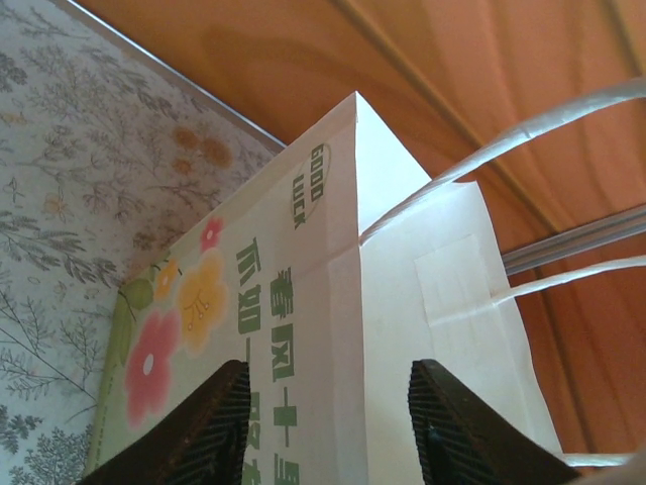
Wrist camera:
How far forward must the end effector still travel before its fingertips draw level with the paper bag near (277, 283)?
around 6.4cm
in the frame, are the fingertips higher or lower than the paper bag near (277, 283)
lower
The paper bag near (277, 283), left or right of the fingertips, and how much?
2.1cm left
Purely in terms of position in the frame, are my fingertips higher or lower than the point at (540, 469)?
higher
